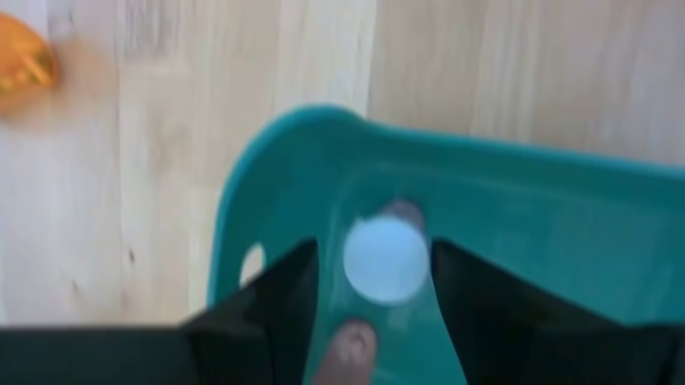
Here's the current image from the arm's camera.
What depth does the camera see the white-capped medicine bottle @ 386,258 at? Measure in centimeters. Roughly 10.3 centimeters.
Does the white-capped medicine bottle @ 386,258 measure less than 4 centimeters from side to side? Yes.
